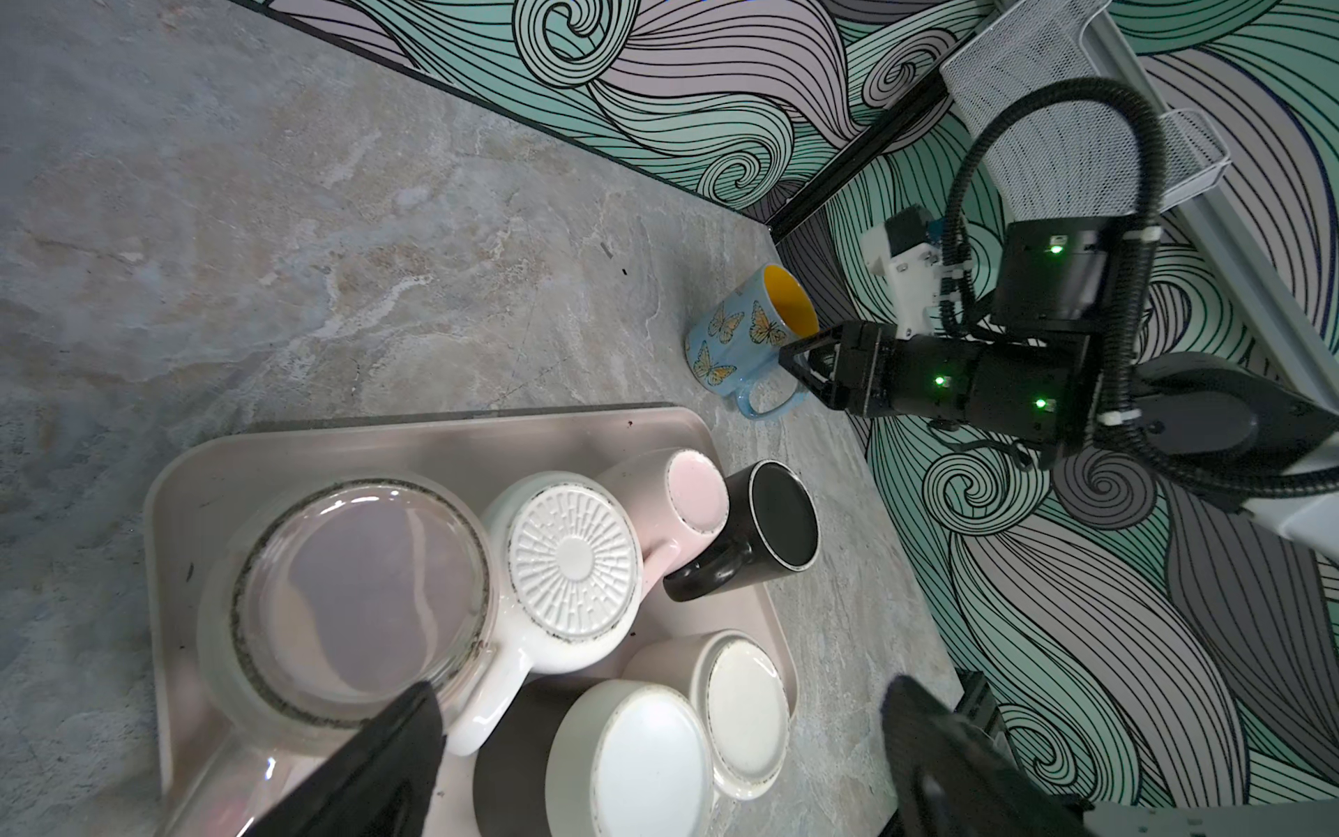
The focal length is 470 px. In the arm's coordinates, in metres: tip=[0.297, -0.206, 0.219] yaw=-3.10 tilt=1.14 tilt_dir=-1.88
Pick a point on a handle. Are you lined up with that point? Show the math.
Handle: at (504, 678)
Where the gripper would land if it went straight down: (402, 731)
Error right in the picture ≈ 0.019 m
Error up in the picture ≈ 0.016 m
Picture right, in the arm's axes = (cos(yaw), sin(yaw)) = (cos(-3.10), sin(-3.10)) = (-0.999, -0.042)
Picture up, in the arm's axes = (-sin(yaw), cos(yaw)) = (0.042, -0.999)
Move = error right · picture right + error up · picture up = 0.019 · (-0.999, -0.042) + 0.016 · (0.042, -0.999) = (-0.018, -0.017) m
New position = tip + move = (0.297, -0.206) + (-0.018, -0.017) = (0.279, -0.223) m
Length of the move = √((-0.018)² + (-0.017)²) = 0.025 m
Lined up (within 0.02 m)? 0.025 ≥ 0.02, so no
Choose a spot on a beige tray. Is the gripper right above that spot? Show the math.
Beige tray: at (476, 455)
Where the gripper would land if it went straight down: (402, 731)
Error right in the picture ≈ 0.006 m
Error up in the picture ≈ 0.148 m
Picture right, in the arm's axes = (cos(yaw), sin(yaw)) = (cos(-3.10), sin(-3.10)) = (-0.999, -0.042)
Picture up, in the arm's axes = (-sin(yaw), cos(yaw)) = (0.042, -0.999)
Move = error right · picture right + error up · picture up = 0.006 · (-0.999, -0.042) + 0.148 · (0.042, -0.999) = (0.000, -0.148) m
New position = tip + move = (0.297, -0.206) + (0.000, -0.148) = (0.297, -0.354) m
Length of the move = √(0.000² + (-0.148)²) = 0.148 m
Lined up (within 0.02 m)? 0.148 ≥ 0.02, so no
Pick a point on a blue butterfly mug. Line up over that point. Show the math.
Blue butterfly mug: at (764, 315)
Where the gripper would land if it went straight down: (402, 731)
Error right in the picture ≈ 0.205 m
Error up in the picture ≈ 0.305 m
Picture right, in the arm's axes = (cos(yaw), sin(yaw)) = (cos(-3.10), sin(-3.10)) = (-0.999, -0.042)
Picture up, in the arm's axes = (-sin(yaw), cos(yaw)) = (0.042, -0.999)
Move = error right · picture right + error up · picture up = 0.205 · (-0.999, -0.042) + 0.305 · (0.042, -0.999) = (-0.192, -0.313) m
New position = tip + move = (0.297, -0.206) + (-0.192, -0.313) = (0.105, -0.519) m
Length of the move = √((-0.192)² + (-0.313)²) = 0.367 m
Already lined up (within 0.02 m)? 0.367 ≥ 0.02, so no
